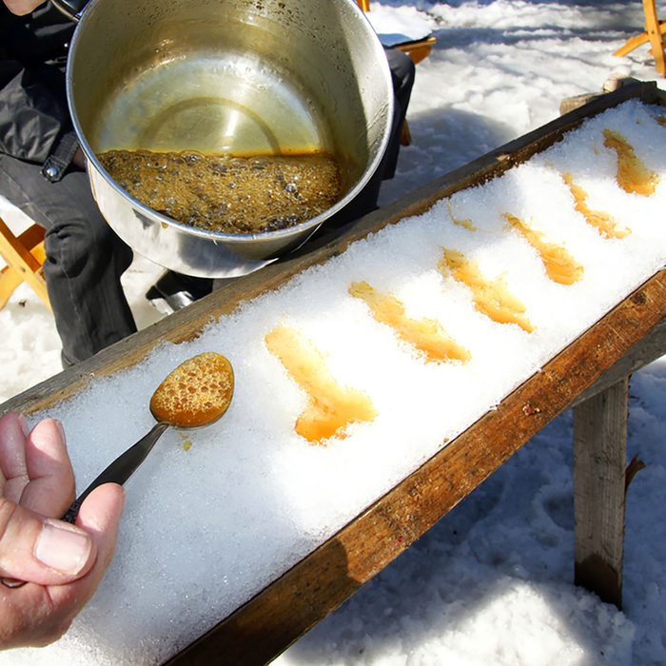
(1) what depth is the black boot at (177, 291) at
Solution: 1.381 metres
(2) Camera-to-pixel (434, 486) range?
Solution: 0.784 metres
(3) Is the gap between the camera and pixel (128, 42) smaller than 0.5 metres?
Solution: no
